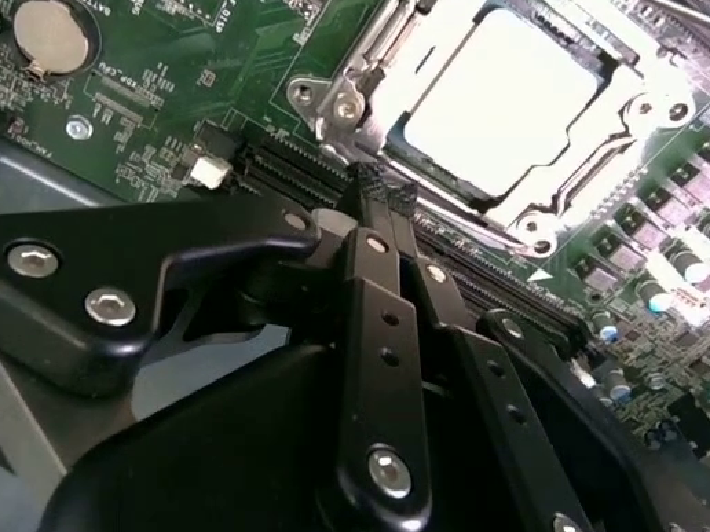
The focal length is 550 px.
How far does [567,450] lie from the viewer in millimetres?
98

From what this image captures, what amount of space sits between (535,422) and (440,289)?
4.1 centimetres

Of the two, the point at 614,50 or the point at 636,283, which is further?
the point at 636,283

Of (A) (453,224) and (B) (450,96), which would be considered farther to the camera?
(A) (453,224)

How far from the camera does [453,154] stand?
0.519 feet

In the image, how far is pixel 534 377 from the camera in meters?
0.11

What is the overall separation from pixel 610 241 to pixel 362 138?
91mm

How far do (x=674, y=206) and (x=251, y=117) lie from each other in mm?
132

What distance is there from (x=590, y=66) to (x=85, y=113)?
14.6cm

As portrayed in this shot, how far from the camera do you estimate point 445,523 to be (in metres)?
0.07

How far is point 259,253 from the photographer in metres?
0.10

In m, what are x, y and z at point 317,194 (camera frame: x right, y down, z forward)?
(-0.012, -0.023, 0.172)

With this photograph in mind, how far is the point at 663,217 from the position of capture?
0.563 ft

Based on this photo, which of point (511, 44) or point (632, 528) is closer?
point (632, 528)

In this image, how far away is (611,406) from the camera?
0.23 metres

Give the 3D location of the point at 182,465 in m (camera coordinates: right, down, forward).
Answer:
(-0.019, 0.022, 0.061)

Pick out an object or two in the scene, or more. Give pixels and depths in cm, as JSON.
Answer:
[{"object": "socket", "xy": [394, 138], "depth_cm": 15.9}, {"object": "chip", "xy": [508, 99], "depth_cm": 14.9}]

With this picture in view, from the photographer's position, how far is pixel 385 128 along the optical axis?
0.15 meters
